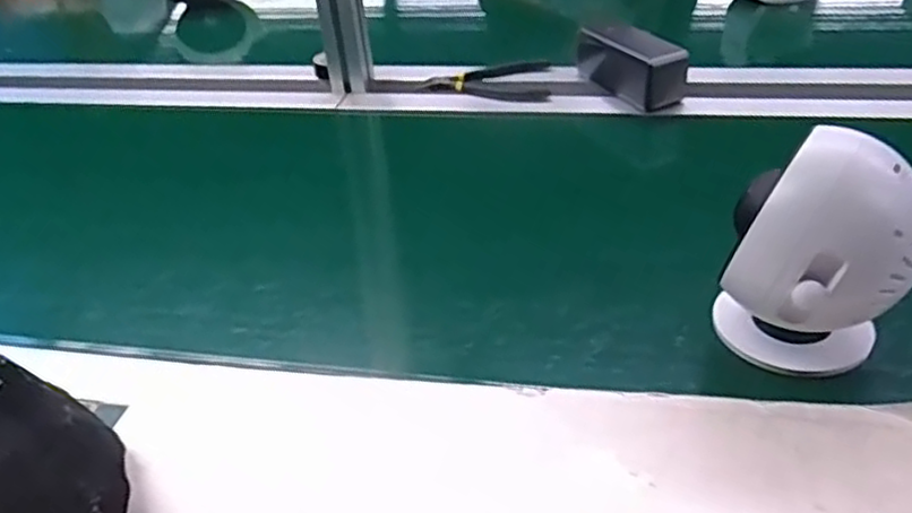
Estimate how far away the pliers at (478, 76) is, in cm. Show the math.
Edges: (417, 89), (547, 90)
Physical span parallel to the image plane: about 14.2 cm
Span in the image = sqrt((547 - 417)^2 + (90 - 89)^2) = 130 px
Focal length: about 760 px
Distance from the camera = focal length * physical span / span in the image = 760 * 14.2 / 130 = 83.0 cm
